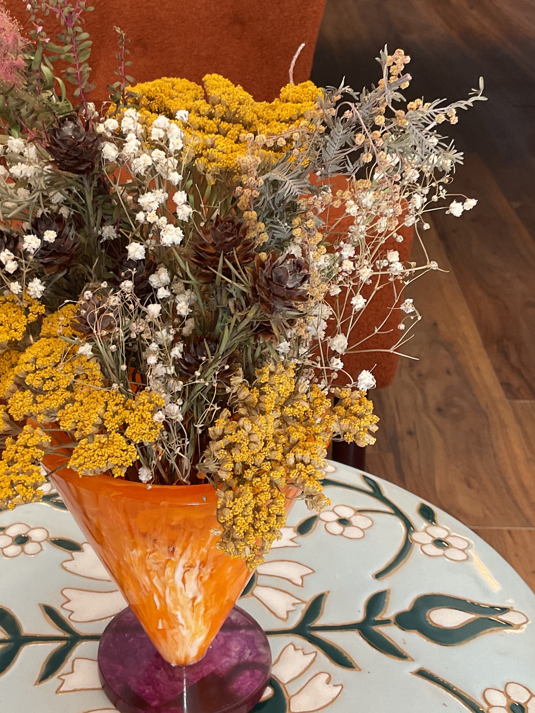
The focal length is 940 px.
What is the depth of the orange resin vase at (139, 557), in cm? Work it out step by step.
Edges: (55, 453), (189, 665)
Actual size ~ 15.4 cm
Size in pixels = sqrt((189 - 55)**2 + (665 - 453)**2) = 251 px
Depth = focal length * actual size / size in pixels = 940 * 15.4 / 251 = 57.7 cm
